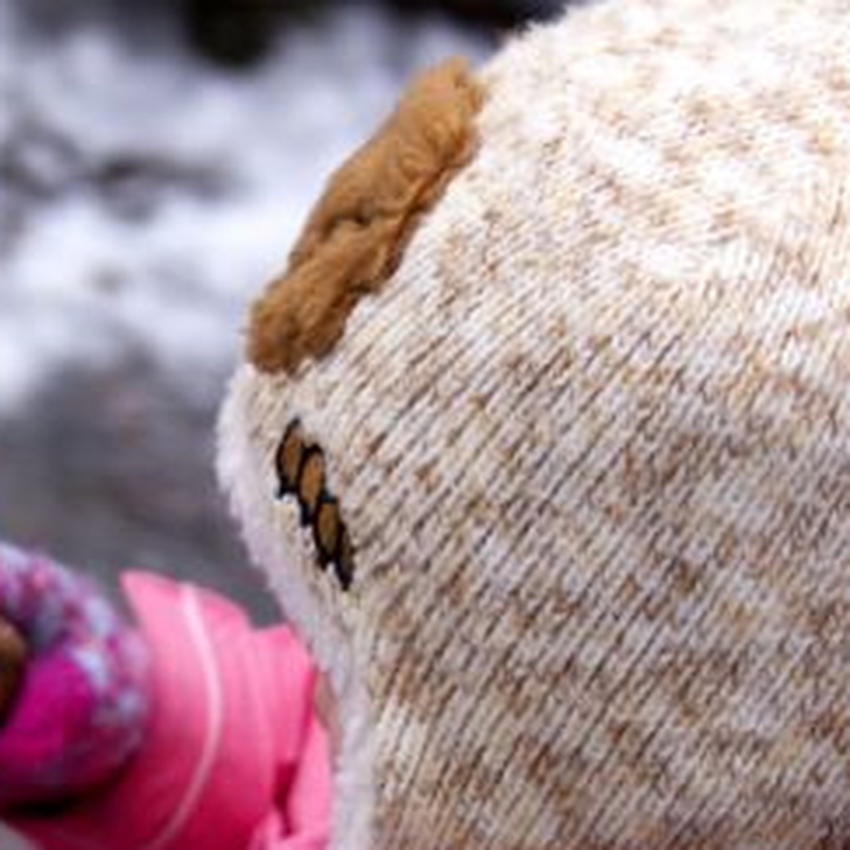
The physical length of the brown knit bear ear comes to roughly 3.2 inches.
